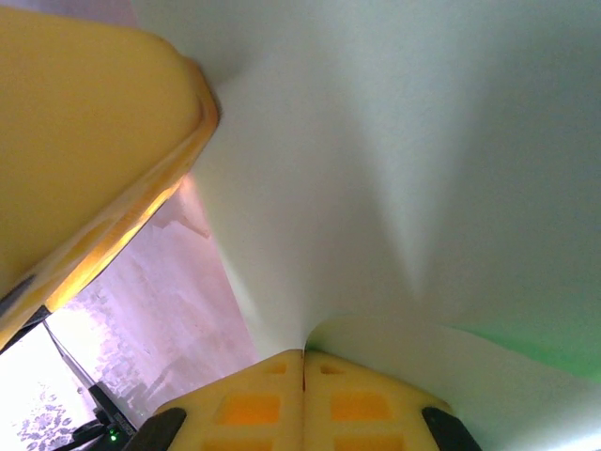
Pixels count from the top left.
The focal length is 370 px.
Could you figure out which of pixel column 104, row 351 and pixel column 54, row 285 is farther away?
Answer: Pixel column 104, row 351.
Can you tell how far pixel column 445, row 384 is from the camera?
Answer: 6.7 centimeters.
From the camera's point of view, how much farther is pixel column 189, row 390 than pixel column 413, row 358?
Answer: 11.4 centimeters.
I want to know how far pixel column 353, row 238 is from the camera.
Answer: 6.7 centimeters.
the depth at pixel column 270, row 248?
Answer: 8.5 centimeters.
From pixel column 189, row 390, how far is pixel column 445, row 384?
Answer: 15.2 centimeters.
